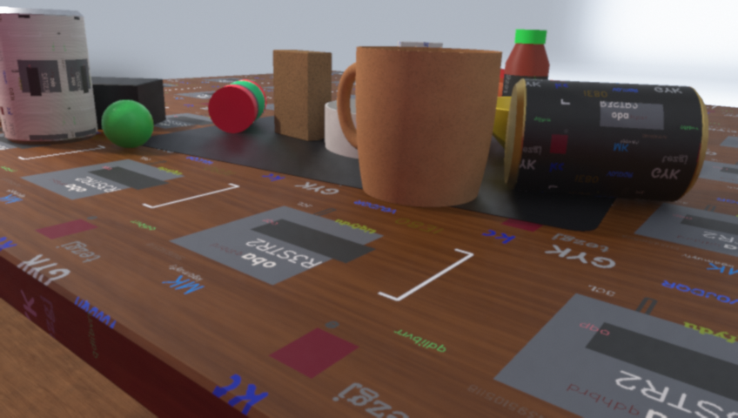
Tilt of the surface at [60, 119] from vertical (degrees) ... 0
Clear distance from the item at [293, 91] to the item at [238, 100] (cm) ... 1.8
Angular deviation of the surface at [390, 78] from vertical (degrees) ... 1
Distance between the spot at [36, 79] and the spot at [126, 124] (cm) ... 8.6
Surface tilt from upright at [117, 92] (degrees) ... 0
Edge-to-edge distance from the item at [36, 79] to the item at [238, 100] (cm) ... 10.0
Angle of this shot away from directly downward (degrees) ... 72
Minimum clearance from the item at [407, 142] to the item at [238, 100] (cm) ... 15.8
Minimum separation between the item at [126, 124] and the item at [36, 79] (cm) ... 3.5
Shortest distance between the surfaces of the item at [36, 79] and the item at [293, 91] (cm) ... 16.3
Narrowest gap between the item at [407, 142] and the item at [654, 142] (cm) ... 1.2
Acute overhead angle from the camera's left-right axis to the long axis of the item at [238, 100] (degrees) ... 89
